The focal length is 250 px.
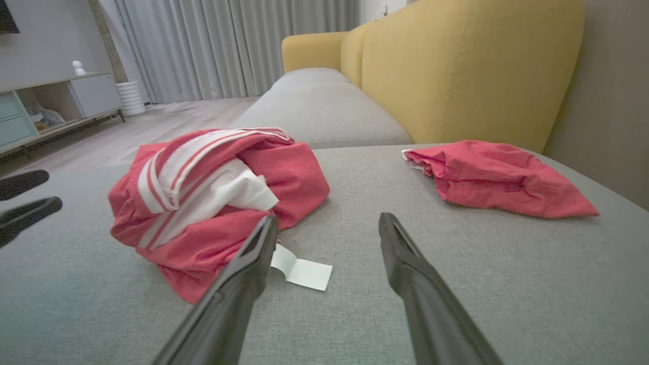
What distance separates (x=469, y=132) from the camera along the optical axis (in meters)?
0.594

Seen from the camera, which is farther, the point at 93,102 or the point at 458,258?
the point at 93,102

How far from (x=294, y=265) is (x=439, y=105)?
562 mm

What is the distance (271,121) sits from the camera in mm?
749

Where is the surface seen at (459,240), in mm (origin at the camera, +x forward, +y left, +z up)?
(243, -130, -36)

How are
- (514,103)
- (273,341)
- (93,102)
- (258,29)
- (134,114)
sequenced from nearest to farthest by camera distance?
(273,341) → (514,103) → (93,102) → (134,114) → (258,29)

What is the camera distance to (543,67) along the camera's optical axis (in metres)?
0.519

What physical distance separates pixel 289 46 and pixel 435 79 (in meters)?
2.471

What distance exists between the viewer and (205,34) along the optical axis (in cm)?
315.5

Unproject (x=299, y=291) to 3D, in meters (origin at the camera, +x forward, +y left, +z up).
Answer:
(0.206, 0.021, -0.073)

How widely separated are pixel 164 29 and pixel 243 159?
407.6 cm

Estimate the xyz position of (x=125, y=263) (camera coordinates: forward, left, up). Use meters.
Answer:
(0.238, 0.193, -0.059)

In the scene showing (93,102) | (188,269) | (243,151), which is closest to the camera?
(188,269)

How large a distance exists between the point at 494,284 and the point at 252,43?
12.732ft

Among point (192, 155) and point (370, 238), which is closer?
point (192, 155)

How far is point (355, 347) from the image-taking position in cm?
17.0

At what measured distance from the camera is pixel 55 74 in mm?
2175

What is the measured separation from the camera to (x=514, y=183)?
0.273 metres

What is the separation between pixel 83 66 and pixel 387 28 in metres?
3.207

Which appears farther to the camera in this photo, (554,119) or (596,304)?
(554,119)

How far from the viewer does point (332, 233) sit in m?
0.256

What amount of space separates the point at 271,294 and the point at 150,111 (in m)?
3.757

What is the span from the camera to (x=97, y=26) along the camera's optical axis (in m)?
2.447
